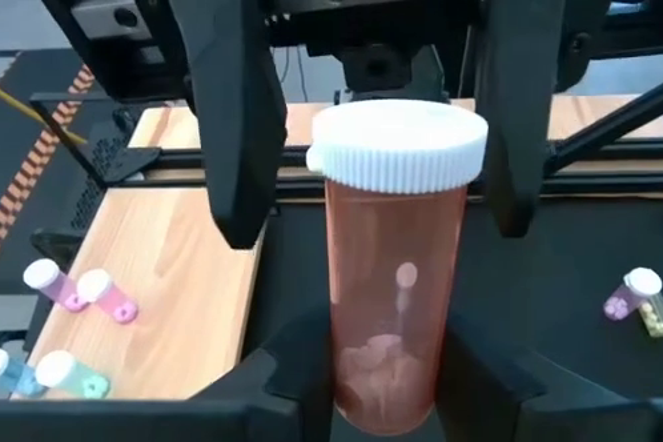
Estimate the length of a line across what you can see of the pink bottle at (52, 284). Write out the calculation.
True span ≈ 6.4 cm
Edges: (31, 263), (78, 311)
Apparent span = √((78 − 31)² + (311 − 263)²) = 67 px
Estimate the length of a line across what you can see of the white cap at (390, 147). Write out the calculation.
True span ≈ 2.5 cm
Edges: (310, 147), (485, 147)
Apparent span = 485 − 310 = 175 px
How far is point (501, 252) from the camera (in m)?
0.479
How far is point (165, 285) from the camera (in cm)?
43.0
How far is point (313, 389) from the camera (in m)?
0.068
